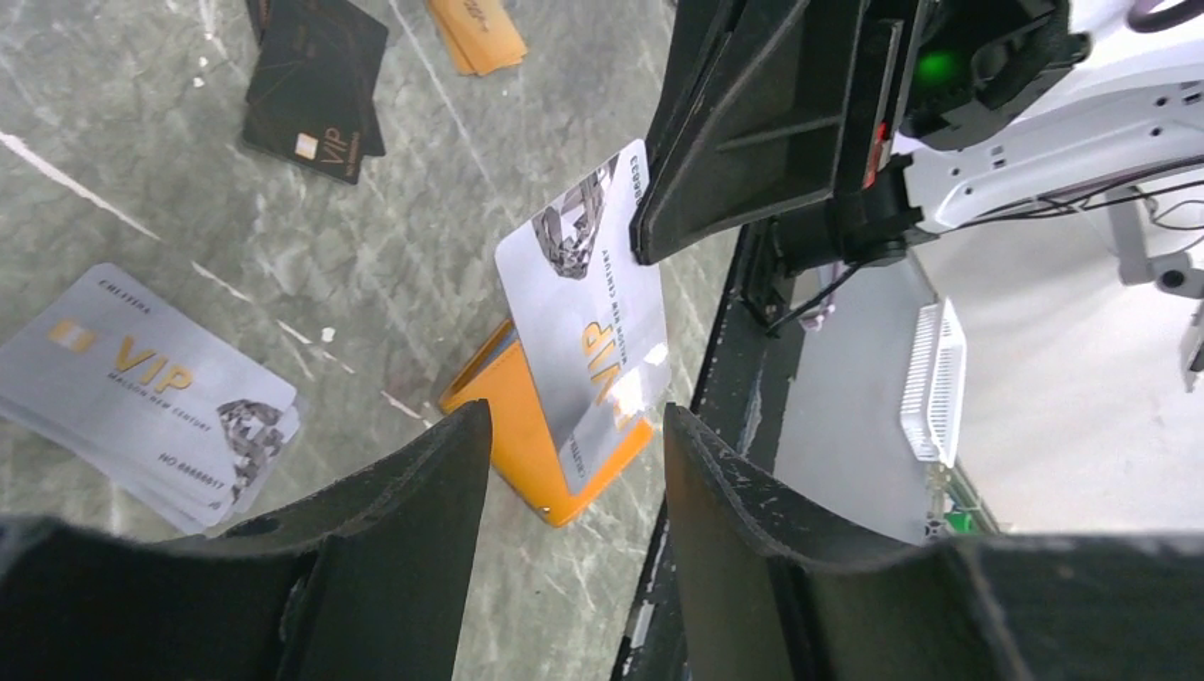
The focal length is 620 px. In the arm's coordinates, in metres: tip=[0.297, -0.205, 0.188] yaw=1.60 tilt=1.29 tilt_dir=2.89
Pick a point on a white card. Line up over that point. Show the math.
White card: pixel (582, 294)
Where the gripper would land: (562, 418)
Offset right in the image ≈ -0.007 m (measured parallel to the ground, though from here the point appears right of the landing spot)
Offset up in the image ≈ 0.027 m
Image right, in the arm's axes = (cos(yaw), sin(yaw)) = (cos(1.60), sin(1.60)) = (-0.029, 1.000)
Image up, in the arm's axes = (-sin(yaw), cos(yaw)) = (-1.000, -0.029)
Move = offset right × image right + offset up × image up = -0.007 × (-0.029, 1.000) + 0.027 × (-1.000, -0.029) = (-0.027, -0.008) m
Target = tip + move = (0.297, -0.205) + (-0.027, -0.008) = (0.270, -0.213) m
Length of the move = √((-0.027)² + (-0.008)²) = 0.028 m
Lined up before the move (within 0.02 m)? 0.028 ≥ 0.02, so no
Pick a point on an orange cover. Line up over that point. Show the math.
Orange cover: pixel (494, 376)
Where the gripper would land: (562, 418)
Offset right in the image ≈ 0.075 m (measured parallel to the ground, though from here the point appears left of the landing spot)
Offset up in the image ≈ 0.049 m
Image right, in the arm's axes = (cos(yaw), sin(yaw)) = (cos(1.60), sin(1.60)) = (-0.029, 1.000)
Image up, in the arm's axes = (-sin(yaw), cos(yaw)) = (-1.000, -0.029)
Move = offset right × image right + offset up × image up = 0.075 × (-0.029, 1.000) + 0.049 × (-1.000, -0.029) = (-0.051, 0.074) m
Target = tip + move = (0.297, -0.205) + (-0.051, 0.074) = (0.246, -0.131) m
Length of the move = √((-0.051)² + 0.074²) = 0.090 m
Lined up before the move (within 0.02 m)? 0.090 ≥ 0.02, so no
